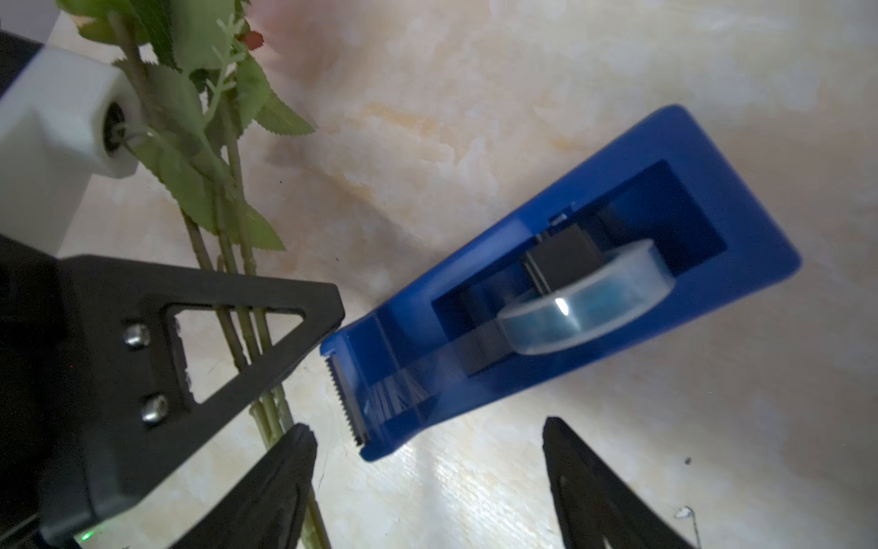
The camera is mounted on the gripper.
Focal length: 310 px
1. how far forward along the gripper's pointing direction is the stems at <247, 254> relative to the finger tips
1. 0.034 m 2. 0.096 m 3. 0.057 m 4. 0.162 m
3. 0.057 m
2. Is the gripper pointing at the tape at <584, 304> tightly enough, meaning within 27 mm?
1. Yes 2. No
2. No
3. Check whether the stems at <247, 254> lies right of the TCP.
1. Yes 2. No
2. No
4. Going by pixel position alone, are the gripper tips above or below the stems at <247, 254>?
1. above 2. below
2. below
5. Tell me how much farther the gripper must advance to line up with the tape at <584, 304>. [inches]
0.5 in
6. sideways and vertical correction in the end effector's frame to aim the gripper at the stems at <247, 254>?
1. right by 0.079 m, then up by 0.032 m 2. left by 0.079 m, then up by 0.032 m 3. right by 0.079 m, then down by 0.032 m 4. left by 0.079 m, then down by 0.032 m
2. left by 0.079 m, then up by 0.032 m
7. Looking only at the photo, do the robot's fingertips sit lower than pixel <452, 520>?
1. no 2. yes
1. no
